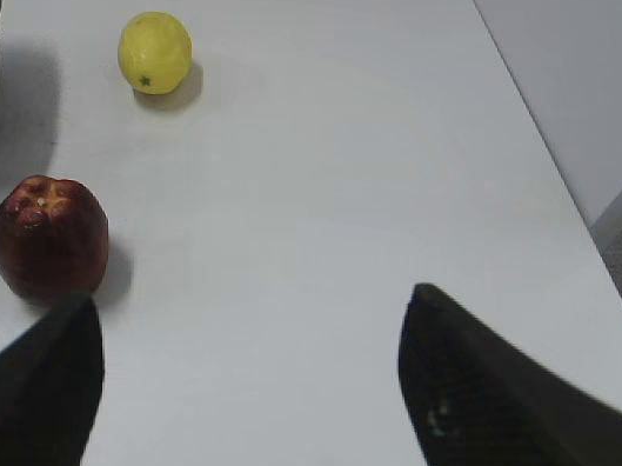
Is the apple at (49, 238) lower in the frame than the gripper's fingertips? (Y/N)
N
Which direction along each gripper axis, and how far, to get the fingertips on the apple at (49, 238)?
left: 0.111 m, down: 0.072 m, forward: 0.192 m
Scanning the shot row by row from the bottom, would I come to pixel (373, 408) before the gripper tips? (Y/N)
Y
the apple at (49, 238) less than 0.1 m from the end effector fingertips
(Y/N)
N
